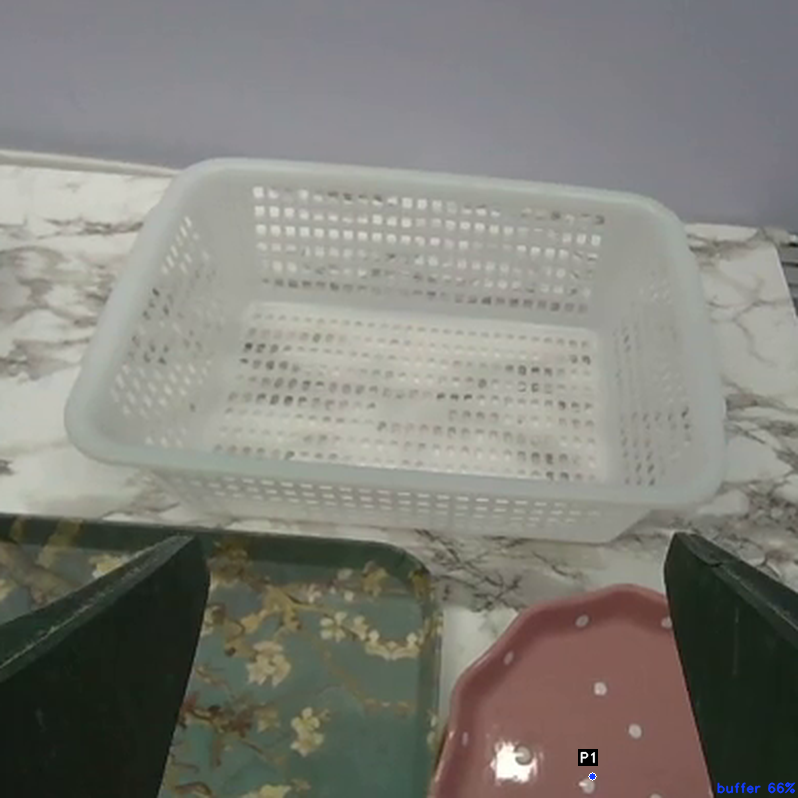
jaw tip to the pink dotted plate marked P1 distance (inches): 10.3
